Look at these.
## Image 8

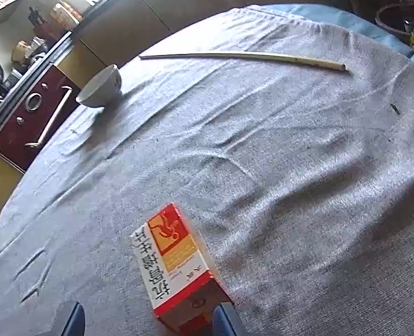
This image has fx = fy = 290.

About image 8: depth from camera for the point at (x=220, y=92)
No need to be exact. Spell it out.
thirty-nine centimetres
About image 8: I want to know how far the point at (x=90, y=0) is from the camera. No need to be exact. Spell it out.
one hundred seventy-five centimetres
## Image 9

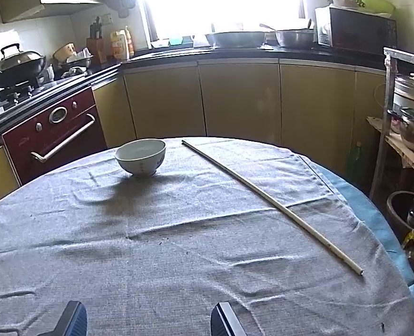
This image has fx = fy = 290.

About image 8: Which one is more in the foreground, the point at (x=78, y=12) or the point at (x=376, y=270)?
the point at (x=376, y=270)
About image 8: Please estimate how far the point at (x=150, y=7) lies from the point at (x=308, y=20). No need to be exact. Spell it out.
one hundred twenty-two centimetres
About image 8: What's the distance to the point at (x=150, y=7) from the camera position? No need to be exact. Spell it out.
one hundred thirty-five centimetres
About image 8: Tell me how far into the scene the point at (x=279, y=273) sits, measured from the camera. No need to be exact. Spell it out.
nineteen centimetres
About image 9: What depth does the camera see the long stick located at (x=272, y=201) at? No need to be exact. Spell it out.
fifty-one centimetres
